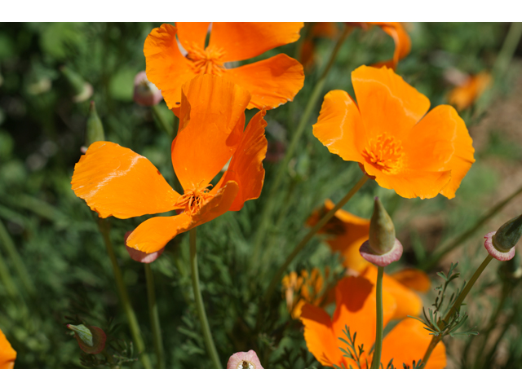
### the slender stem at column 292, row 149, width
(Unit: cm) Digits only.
0.2

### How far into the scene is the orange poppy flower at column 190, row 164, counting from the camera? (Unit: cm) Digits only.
22.0

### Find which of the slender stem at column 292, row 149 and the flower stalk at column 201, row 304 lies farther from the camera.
slender stem

